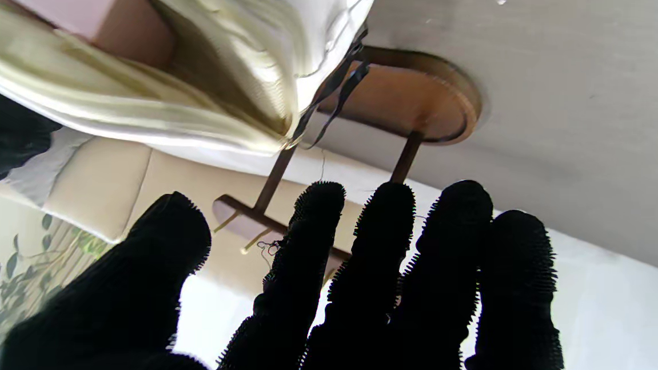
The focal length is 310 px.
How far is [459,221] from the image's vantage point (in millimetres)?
105

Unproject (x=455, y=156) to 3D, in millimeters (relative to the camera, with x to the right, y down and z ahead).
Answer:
(152, -34, 382)

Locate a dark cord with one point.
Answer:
(350,86)

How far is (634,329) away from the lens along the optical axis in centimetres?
42.1

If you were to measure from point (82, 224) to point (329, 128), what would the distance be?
57.6 cm

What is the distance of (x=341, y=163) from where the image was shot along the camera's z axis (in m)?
0.564

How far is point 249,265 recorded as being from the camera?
510 millimetres

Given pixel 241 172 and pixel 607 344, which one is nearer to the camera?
pixel 607 344

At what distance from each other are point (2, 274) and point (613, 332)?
3.701 ft

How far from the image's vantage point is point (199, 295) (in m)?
0.520

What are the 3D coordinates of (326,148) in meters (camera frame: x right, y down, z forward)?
(-0.005, -0.065, 0.572)

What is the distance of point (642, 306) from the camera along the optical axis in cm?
42.4

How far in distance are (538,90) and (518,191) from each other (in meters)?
0.202

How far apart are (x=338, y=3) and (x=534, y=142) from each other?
0.728 ft

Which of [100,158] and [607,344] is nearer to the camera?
[607,344]

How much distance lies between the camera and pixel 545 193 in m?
0.365

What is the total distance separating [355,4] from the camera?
0.173 metres

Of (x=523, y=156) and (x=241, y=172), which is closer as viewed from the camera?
(x=523, y=156)
